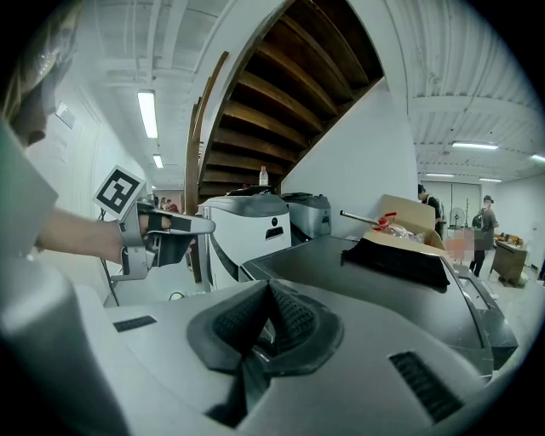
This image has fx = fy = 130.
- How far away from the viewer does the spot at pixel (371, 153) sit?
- 110.0 centimetres
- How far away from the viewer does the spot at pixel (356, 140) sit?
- 117.5 centimetres
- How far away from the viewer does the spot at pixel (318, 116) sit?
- 126.7 centimetres
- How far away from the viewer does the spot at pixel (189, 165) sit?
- 129.0 centimetres
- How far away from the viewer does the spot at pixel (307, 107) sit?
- 114.0 centimetres
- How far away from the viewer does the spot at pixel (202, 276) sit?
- 95.9 centimetres
